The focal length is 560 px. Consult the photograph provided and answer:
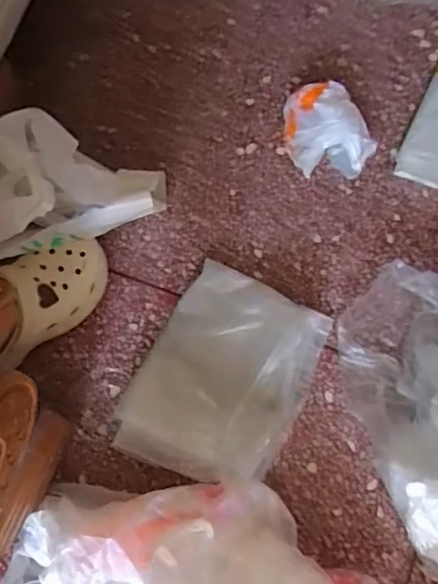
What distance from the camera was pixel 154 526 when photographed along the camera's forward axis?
594 mm

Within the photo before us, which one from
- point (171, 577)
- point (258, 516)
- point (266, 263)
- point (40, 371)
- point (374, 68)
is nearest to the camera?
point (171, 577)

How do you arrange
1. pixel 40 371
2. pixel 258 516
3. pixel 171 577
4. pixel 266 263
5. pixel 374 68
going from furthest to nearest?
pixel 374 68
pixel 266 263
pixel 40 371
pixel 258 516
pixel 171 577

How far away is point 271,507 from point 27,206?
17.42 inches

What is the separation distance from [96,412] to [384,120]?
611mm

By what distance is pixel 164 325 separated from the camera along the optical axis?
2.563 ft

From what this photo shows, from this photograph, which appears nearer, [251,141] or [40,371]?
[40,371]

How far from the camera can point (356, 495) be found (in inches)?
28.59

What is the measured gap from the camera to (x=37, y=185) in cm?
50.6

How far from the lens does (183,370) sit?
72.0 centimetres

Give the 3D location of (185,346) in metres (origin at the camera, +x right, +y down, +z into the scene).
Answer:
(-0.046, 0.073, 0.743)

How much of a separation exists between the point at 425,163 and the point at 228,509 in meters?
0.566

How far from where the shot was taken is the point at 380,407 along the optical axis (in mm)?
765

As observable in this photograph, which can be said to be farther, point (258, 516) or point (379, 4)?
point (379, 4)

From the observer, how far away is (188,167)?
864 mm

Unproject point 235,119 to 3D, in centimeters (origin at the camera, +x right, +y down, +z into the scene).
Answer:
(2.0, -25.3, 88.8)

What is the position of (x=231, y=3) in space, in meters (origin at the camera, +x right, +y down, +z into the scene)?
(0.014, -0.450, 0.961)

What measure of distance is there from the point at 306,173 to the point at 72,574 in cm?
62.9

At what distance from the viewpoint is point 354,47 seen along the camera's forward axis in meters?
0.950

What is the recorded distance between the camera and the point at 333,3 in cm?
97.3

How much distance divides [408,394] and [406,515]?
0.488 ft

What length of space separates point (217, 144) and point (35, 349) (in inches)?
15.96

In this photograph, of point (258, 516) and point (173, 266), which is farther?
point (173, 266)
